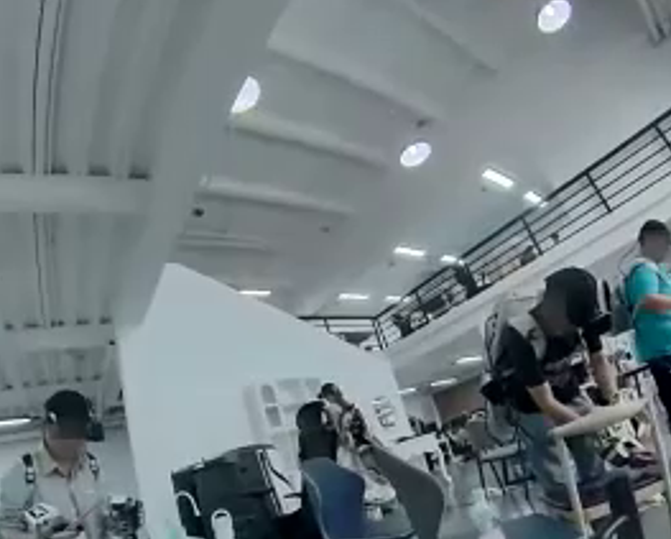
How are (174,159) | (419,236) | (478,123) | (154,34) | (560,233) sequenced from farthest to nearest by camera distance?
(419,236)
(478,123)
(560,233)
(174,159)
(154,34)

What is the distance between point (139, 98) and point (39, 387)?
374.0 cm

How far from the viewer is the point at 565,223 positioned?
5.762 metres

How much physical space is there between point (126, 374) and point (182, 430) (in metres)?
0.710

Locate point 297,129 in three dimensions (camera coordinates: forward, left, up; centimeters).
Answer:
(605.4, 54.9, 217.9)

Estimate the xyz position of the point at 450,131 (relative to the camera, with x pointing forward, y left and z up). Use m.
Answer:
(6.812, -1.978, 2.411)

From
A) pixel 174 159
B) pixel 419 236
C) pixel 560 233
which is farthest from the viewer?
pixel 419 236

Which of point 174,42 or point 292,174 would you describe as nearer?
point 174,42

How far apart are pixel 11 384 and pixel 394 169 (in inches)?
277.89

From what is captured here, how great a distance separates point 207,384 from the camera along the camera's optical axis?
349.9cm

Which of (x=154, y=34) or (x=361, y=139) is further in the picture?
(x=361, y=139)

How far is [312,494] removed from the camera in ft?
4.880

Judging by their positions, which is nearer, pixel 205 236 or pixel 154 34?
pixel 154 34

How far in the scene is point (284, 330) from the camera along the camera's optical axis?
473.1cm

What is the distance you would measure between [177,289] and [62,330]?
1.297 meters

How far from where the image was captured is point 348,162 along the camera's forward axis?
23.155ft

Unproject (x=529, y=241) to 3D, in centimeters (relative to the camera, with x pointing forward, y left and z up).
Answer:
(616.8, -310.7, 54.6)

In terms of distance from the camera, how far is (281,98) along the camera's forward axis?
560.3 cm

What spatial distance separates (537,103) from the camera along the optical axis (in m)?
5.779

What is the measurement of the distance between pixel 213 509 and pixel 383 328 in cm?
555.1

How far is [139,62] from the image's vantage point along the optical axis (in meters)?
1.584

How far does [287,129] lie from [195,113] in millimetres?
4426

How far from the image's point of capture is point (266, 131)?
19.081ft
